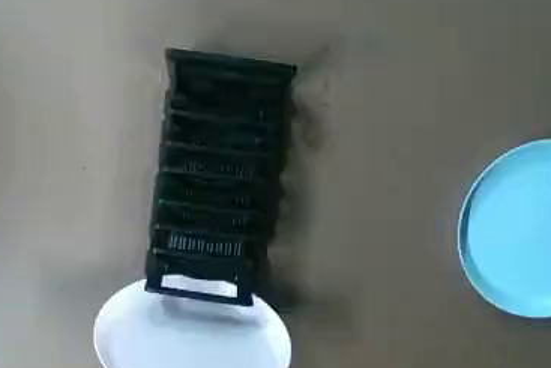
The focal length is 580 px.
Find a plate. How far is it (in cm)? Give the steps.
Pixel: (550, 214)
Edge pixels: (547, 138), (547, 316)
Apparent size = 316 − 138 = 178 px
Actual size ≈ 18.6 cm
Distance from the camera = focal length × actual size ÷ apparent size = 580 × 18.6 ÷ 178 = 60.6 cm
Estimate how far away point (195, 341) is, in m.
0.575
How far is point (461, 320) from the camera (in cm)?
63.2
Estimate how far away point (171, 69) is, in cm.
55.7
